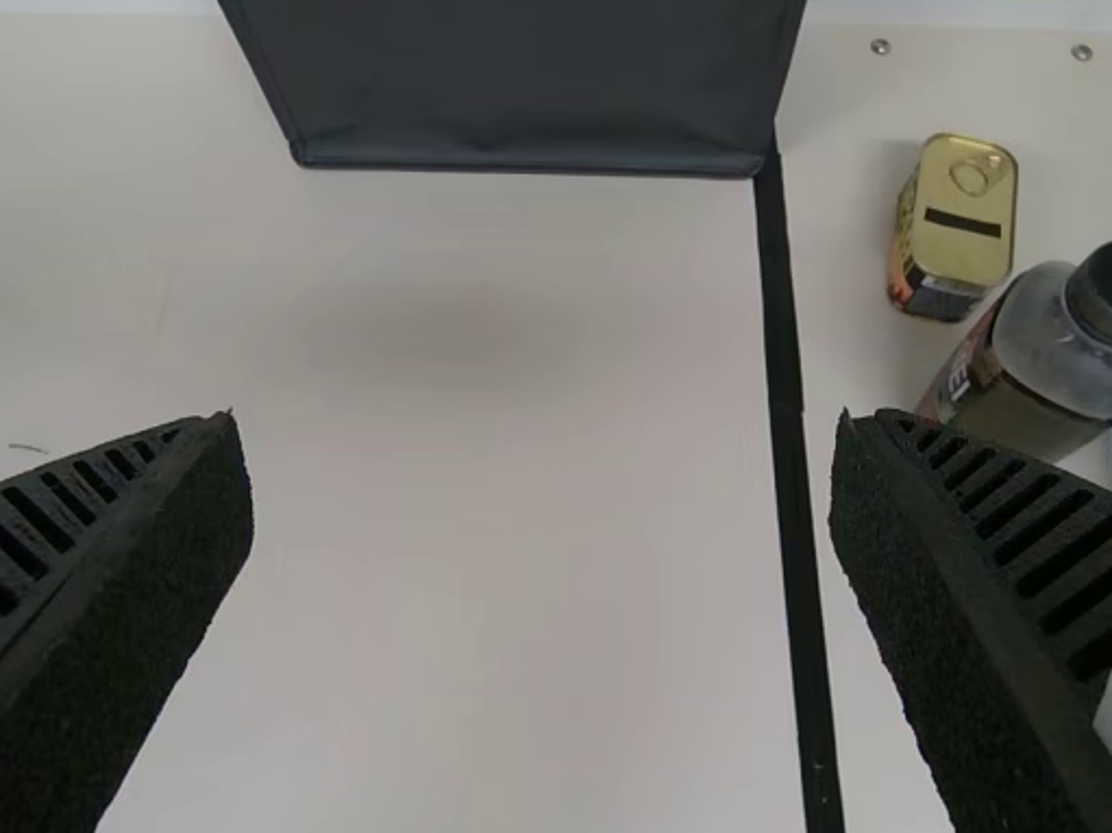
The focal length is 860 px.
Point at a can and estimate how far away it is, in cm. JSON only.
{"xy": [956, 207], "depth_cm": 48.1}
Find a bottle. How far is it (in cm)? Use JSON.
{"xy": [1052, 366], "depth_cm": 34.5}
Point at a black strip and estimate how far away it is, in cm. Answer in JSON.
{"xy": [821, 751], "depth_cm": 40.3}
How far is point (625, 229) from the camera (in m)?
0.527
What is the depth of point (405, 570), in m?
0.436
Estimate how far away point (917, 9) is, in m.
0.596
